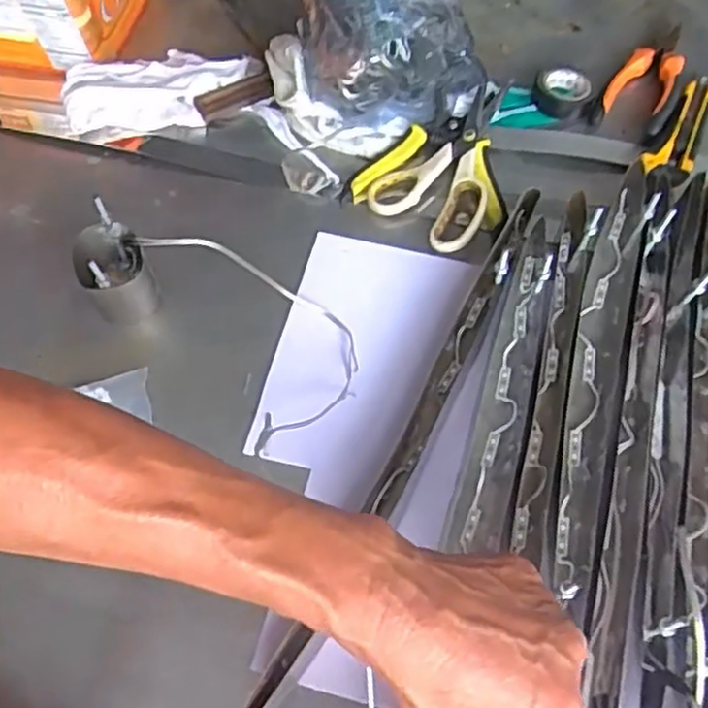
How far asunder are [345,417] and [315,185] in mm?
263

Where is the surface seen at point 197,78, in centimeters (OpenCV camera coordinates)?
(-14.5, -25.6, 65.6)

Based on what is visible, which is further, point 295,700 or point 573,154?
point 573,154

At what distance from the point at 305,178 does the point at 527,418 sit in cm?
32.7

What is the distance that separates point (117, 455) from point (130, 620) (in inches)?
10.19

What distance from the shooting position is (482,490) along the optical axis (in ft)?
1.599

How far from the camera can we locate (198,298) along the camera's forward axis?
562mm

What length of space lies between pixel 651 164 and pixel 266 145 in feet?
1.100

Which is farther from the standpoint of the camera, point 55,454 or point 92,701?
point 92,701

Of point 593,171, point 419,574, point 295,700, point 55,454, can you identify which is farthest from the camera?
point 593,171

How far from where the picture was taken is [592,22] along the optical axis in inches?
27.85

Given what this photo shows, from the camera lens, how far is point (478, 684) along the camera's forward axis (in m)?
0.286

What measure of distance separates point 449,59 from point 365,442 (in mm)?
346

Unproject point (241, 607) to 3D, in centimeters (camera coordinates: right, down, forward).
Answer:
(-7.7, 17.2, 48.0)

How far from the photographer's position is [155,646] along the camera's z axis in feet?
1.547

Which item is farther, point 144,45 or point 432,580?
point 144,45

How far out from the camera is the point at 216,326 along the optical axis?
0.556 m

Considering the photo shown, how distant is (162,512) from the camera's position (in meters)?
0.271

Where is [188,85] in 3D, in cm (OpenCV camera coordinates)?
(-15.3, -24.8, 65.5)

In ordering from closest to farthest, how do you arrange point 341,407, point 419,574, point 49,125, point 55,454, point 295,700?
point 55,454 < point 419,574 < point 295,700 < point 341,407 < point 49,125

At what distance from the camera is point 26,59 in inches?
27.51

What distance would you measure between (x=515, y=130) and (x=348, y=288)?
0.724 feet

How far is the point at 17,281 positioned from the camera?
2.136ft
